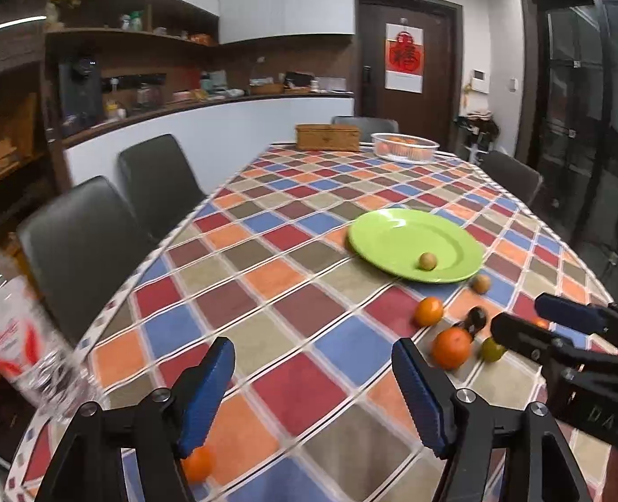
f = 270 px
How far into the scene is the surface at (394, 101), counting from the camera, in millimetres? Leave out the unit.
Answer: 2097
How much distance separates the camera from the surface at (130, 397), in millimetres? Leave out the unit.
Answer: 195
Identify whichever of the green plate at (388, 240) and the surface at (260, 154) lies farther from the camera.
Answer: surface at (260, 154)
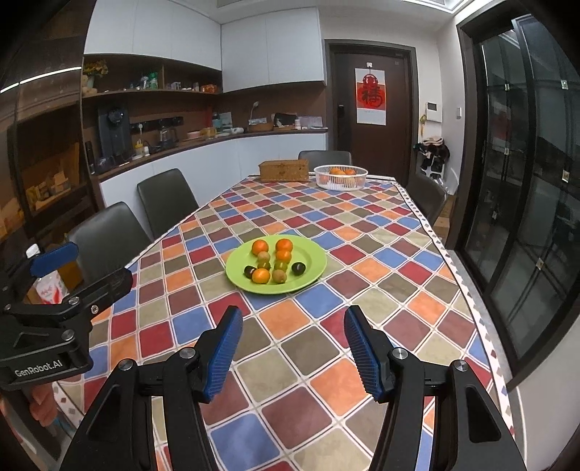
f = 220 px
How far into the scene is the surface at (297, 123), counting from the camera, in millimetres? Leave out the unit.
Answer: 1959
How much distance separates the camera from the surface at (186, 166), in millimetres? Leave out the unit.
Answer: 1335
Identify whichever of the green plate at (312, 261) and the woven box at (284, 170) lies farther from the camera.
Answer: woven box
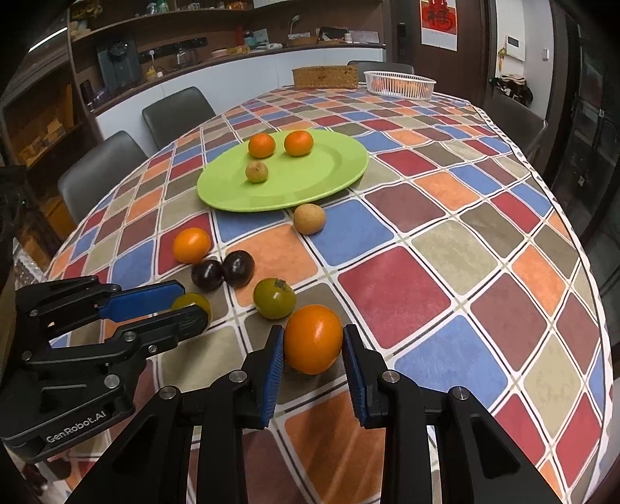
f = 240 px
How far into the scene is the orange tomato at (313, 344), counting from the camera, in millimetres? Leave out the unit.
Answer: 101
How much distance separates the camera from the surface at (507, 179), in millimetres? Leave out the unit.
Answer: 258
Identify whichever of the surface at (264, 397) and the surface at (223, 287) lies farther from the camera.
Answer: surface at (223, 287)
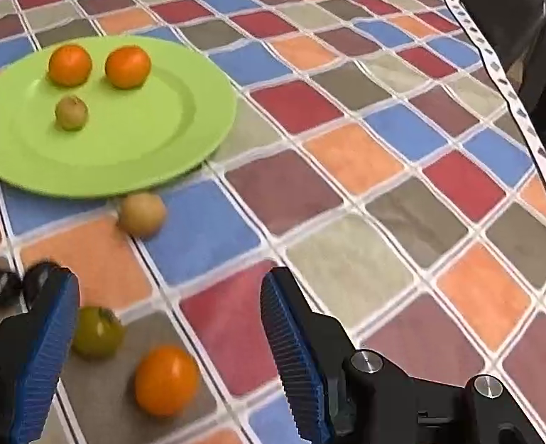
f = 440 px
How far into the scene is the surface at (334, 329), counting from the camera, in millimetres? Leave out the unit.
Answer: 98
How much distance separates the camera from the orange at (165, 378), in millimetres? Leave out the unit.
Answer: 181
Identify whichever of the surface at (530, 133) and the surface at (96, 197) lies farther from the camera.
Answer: surface at (530, 133)
